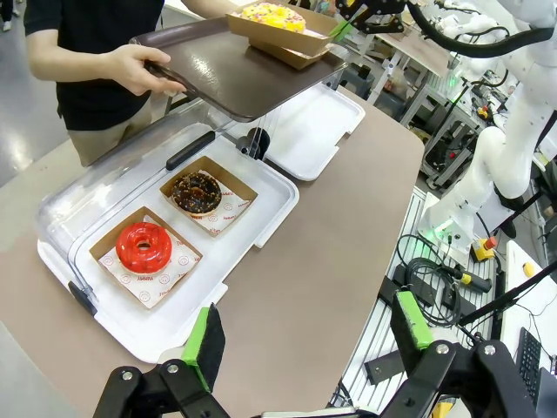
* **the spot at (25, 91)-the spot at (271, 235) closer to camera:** spot at (271, 235)
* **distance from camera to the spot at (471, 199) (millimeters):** 850
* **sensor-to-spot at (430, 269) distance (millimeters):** 884
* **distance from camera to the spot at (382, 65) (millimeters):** 2256
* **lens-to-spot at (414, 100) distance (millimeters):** 2091
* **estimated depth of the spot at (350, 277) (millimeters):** 608
